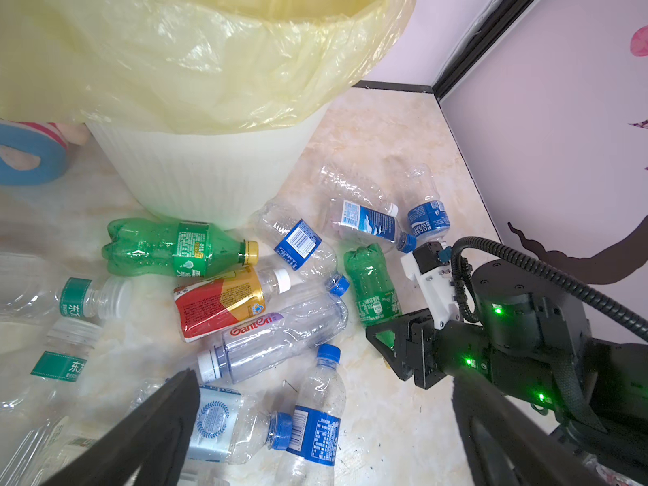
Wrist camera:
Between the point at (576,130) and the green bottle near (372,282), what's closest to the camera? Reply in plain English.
The green bottle near (372,282), I think.
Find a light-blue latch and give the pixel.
I don't see a light-blue latch.
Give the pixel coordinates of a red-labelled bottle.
(220,303)
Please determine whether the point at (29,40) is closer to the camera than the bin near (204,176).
Yes.
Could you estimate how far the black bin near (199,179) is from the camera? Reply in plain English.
I can't see the black bin here.
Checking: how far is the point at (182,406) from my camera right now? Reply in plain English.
It's about 8.9 centimeters away.
